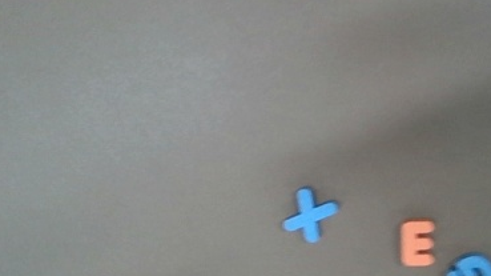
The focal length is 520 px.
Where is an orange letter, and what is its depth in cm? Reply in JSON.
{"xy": [417, 246], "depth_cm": 35.7}
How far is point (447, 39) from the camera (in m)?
0.35
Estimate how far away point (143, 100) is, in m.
0.36
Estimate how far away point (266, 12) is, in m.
0.35
